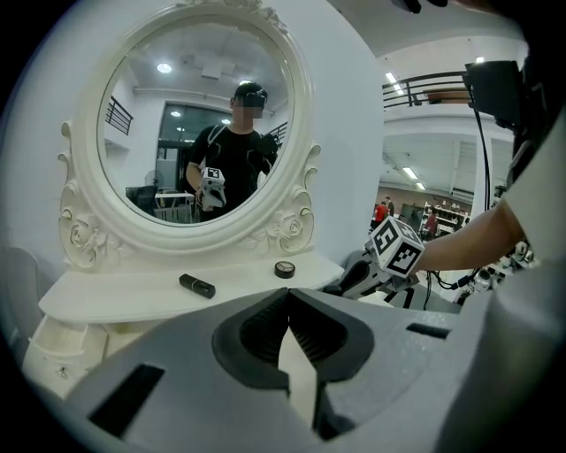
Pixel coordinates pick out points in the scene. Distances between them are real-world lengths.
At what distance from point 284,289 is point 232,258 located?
237mm

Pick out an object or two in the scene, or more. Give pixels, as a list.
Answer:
- oval white-framed mirror (142, 96)
- white carved vanity shelf (116, 297)

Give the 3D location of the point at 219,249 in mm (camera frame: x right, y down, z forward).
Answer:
(-142, 54, 272)

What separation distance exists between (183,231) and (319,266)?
13.51 inches

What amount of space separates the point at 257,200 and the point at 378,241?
262mm

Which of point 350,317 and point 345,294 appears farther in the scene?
point 345,294

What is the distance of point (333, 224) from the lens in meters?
0.51

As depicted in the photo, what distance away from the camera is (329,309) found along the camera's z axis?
0.07 meters

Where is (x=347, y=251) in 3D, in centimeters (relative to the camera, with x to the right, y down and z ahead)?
(31.6, 13.9, 63.7)

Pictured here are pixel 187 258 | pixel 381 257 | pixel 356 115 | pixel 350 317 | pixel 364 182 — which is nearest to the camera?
pixel 350 317

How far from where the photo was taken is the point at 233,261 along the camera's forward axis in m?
0.30

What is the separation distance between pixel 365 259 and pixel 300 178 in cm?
25.3

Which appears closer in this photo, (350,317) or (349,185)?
(350,317)

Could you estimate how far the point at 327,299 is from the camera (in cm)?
8.5

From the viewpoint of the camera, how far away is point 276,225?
340 mm

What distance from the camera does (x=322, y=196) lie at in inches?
16.75

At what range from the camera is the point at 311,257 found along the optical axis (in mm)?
411

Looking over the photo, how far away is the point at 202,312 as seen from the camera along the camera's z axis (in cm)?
6.4
